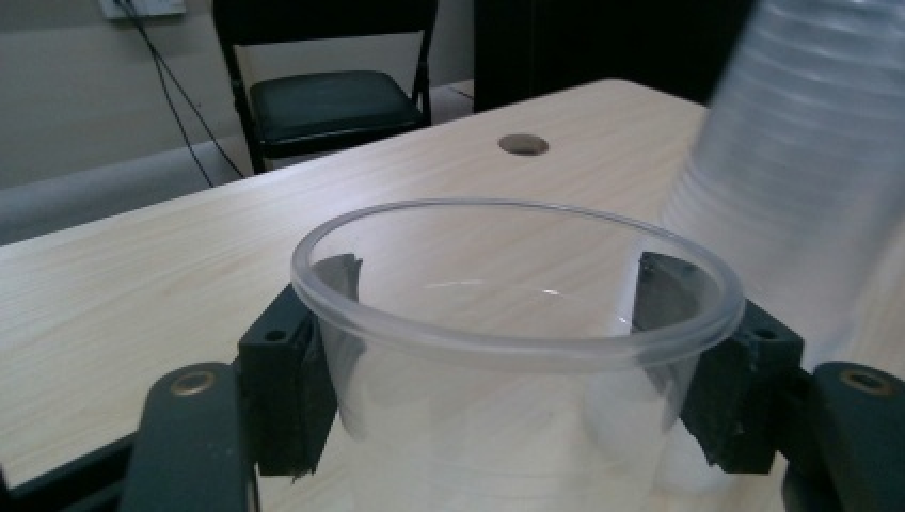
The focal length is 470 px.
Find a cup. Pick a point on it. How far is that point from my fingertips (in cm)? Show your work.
Where the fingertips would meet: pixel (492, 287), depth ≈ 11.4 cm
Cup: pixel (511, 393), depth ≈ 5.9 cm
Ahead = object depth - fingertip depth = 5.9 - 11.4 = -5.5 cm
Right of the fingertips ≈ -0.2 cm
Down from the fingertips ≈ 1.0 cm
Straight-line distance = √(ahead² + right² + down²) = √((-5.5)² + (-0.2)² + 1.0²) = 5.6 cm
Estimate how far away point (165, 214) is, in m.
0.34
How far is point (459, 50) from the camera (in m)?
1.75
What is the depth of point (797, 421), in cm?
6.7
